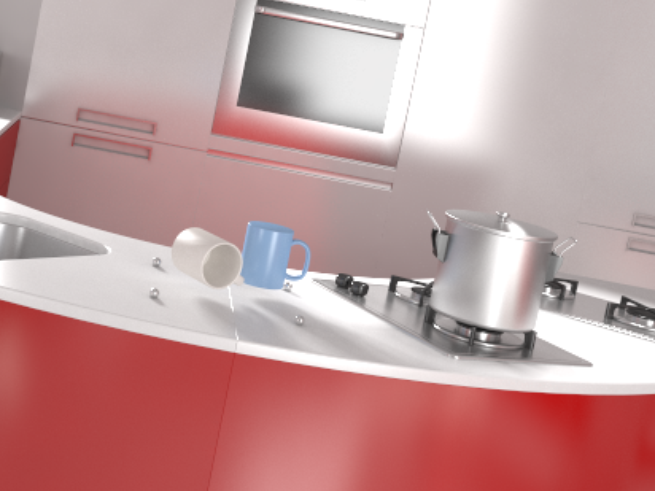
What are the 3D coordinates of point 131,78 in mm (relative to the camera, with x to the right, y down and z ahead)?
(-615, -523, 4379)

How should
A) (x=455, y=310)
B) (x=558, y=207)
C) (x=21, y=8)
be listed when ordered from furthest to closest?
(x=558, y=207) > (x=21, y=8) > (x=455, y=310)

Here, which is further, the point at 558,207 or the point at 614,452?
the point at 558,207

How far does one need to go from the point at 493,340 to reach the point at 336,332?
294 mm

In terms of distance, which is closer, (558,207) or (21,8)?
(21,8)

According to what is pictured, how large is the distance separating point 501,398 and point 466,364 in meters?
0.07

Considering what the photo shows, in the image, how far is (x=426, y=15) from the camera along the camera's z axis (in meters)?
4.44

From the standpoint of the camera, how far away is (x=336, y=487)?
2175 mm

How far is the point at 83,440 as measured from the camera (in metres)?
2.12

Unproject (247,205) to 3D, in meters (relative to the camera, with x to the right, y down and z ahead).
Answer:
(-0.26, -0.13, 4.49)

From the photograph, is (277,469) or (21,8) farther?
(21,8)

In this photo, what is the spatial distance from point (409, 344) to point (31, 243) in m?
0.80

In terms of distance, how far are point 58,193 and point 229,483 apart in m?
2.44

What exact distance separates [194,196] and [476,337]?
219 cm

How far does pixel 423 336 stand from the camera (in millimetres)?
2373

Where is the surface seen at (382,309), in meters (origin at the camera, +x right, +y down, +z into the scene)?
(0.09, 0.11, 2.52)

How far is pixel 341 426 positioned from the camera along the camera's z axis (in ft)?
7.08

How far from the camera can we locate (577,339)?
265 cm

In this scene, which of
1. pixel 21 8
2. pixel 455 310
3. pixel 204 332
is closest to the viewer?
pixel 204 332

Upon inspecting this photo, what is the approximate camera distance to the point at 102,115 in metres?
4.40

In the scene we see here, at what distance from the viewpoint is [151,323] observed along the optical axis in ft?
6.86

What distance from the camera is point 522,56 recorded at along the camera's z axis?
4.50 m

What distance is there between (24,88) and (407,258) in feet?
4.38
